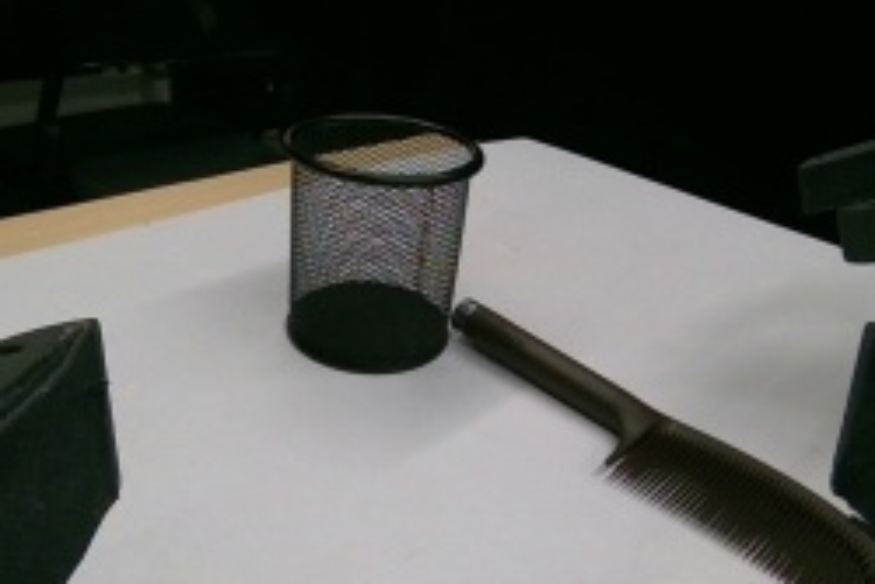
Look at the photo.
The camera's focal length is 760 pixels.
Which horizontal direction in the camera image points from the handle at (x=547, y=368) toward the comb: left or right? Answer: right
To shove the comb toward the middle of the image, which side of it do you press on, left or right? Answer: right
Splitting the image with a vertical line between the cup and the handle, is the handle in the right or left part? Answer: right
